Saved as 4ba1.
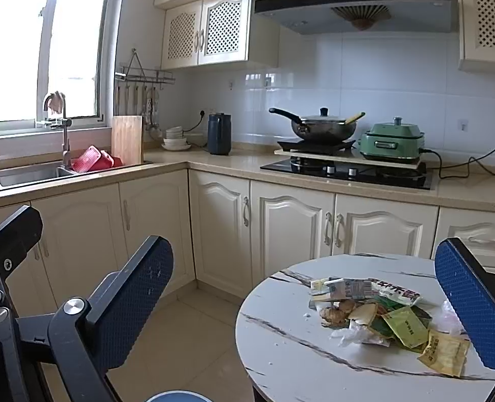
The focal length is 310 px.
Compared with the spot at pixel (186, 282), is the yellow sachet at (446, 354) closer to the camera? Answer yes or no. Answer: yes
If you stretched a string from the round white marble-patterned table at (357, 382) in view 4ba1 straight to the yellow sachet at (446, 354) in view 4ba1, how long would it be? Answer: 0.16m
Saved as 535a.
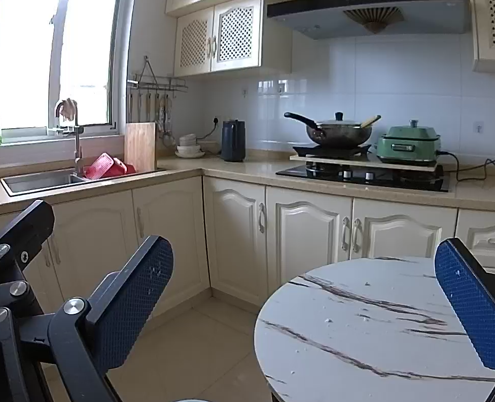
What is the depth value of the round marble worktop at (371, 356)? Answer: 0.41m
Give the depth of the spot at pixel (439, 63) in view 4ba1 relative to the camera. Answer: 1.25m
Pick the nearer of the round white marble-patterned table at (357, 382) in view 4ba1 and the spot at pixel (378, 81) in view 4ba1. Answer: the round white marble-patterned table at (357, 382) in view 4ba1
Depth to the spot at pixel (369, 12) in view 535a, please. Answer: 1.08m
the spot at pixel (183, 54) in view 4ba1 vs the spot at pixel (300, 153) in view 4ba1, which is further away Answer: the spot at pixel (183, 54) in view 4ba1
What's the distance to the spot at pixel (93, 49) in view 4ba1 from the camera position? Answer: 1.66m
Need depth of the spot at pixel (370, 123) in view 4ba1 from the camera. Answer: 1.54m
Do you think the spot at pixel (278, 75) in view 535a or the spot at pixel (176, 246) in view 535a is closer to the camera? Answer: the spot at pixel (176, 246) in view 535a
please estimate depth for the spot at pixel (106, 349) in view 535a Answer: 0.08m
